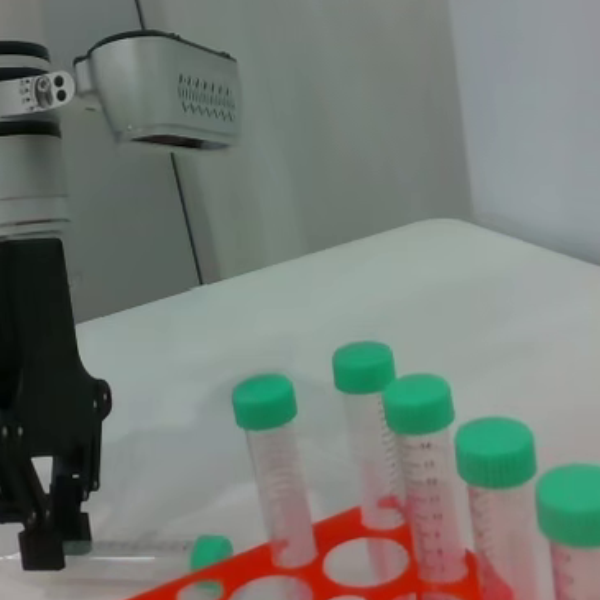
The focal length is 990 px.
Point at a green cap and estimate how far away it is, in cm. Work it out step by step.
Position in the image: (581, 500)
Endpoints: (582, 466), (582, 548)
Size in pixels = 548 − 466 = 82 px
Real size ≈ 2.1 cm
Depth = focal length × real size / size in pixels = 990 × 2.1 / 82 = 25.4 cm
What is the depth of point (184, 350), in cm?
69.9
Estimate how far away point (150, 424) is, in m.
0.599
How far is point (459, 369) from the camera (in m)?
0.598
